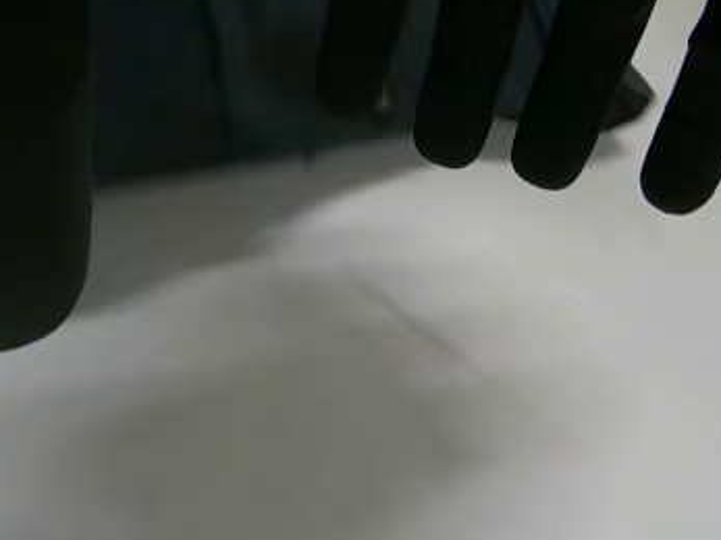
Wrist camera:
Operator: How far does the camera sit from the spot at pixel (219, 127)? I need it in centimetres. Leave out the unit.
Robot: 24.7
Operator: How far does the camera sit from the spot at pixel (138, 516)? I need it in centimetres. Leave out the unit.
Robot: 16.6
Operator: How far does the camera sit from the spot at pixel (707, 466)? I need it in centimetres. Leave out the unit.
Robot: 27.5
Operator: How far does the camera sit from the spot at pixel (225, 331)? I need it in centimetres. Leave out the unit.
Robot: 20.5
